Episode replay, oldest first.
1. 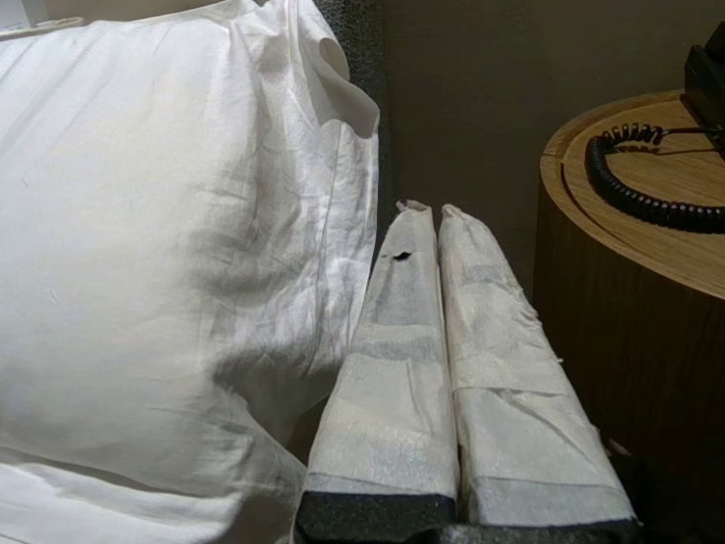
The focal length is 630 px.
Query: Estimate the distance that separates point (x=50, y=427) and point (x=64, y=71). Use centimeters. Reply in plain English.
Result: Somewhere around 27 cm.
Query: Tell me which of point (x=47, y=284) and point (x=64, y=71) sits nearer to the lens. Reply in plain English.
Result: Point (x=47, y=284) is closest.
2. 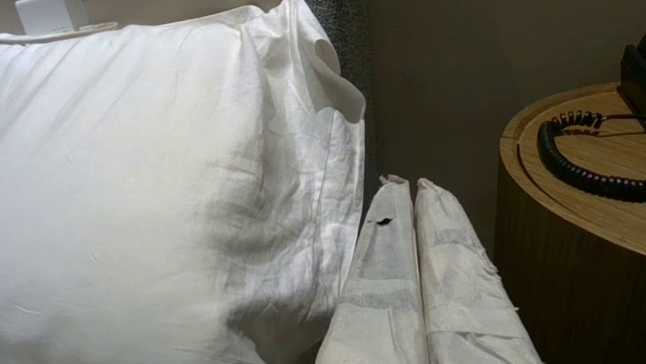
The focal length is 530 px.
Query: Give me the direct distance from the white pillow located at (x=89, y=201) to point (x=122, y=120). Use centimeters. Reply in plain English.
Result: Around 8 cm, point to point.
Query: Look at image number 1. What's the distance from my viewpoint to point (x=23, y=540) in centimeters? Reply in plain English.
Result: 27 cm from the camera.
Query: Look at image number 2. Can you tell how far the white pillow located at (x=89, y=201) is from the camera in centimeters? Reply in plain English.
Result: Maybe 34 cm.
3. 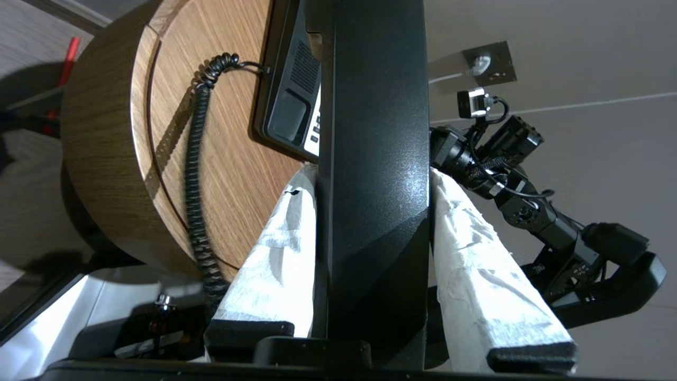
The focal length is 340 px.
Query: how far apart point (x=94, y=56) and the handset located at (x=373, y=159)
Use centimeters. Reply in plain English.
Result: Somewhere around 38 cm.
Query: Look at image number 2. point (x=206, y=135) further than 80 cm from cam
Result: no
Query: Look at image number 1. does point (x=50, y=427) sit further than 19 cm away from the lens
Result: yes
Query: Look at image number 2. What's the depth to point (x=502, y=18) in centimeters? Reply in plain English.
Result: Close to 69 cm.
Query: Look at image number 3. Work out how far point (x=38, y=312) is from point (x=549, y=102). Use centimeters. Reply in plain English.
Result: Roughly 118 cm in a straight line.
